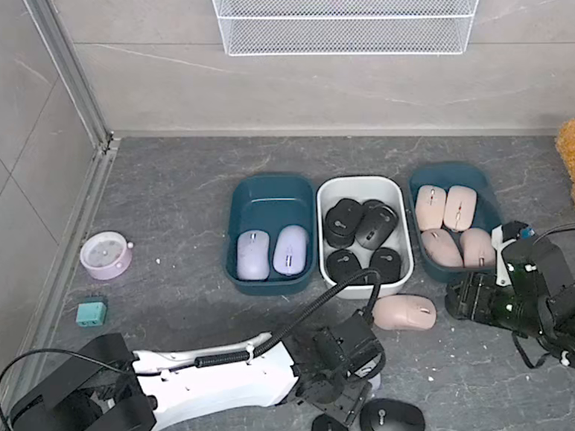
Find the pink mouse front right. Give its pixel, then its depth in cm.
(437, 243), 100.4 cm
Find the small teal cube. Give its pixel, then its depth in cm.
(87, 314), 93.5 cm
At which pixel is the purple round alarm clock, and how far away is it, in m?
(106, 255), 1.004 m
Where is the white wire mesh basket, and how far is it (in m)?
(267, 11), 0.902 m
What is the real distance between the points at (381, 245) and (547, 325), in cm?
44.0
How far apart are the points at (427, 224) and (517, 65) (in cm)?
38.8
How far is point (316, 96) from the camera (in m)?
1.195
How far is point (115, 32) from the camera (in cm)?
107.0
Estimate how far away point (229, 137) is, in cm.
122.7
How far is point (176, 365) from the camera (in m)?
0.494
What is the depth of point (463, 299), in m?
0.740
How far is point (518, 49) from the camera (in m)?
1.101
